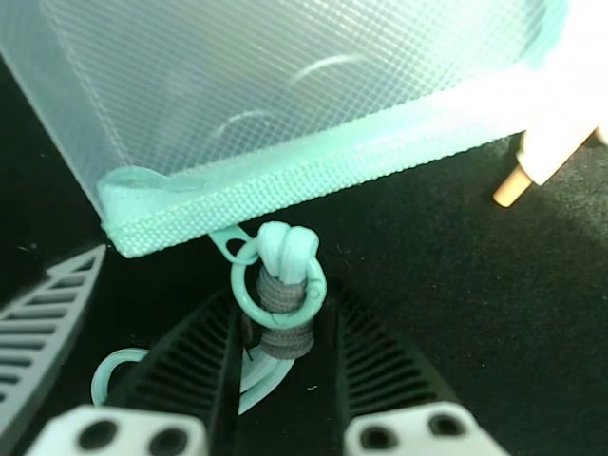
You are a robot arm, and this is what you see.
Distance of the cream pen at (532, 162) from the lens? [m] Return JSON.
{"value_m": 0.121}
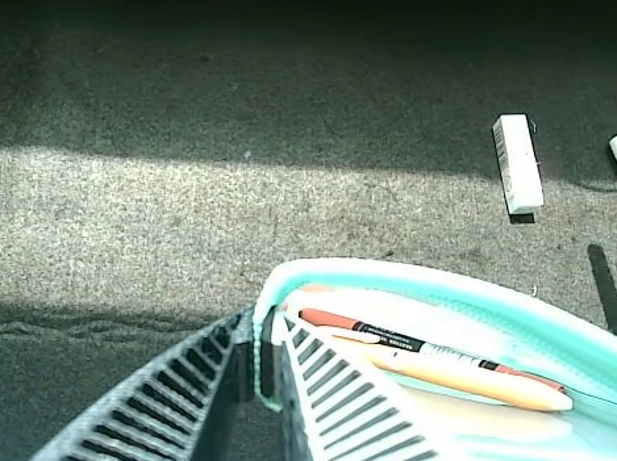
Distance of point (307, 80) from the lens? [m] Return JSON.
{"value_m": 0.358}
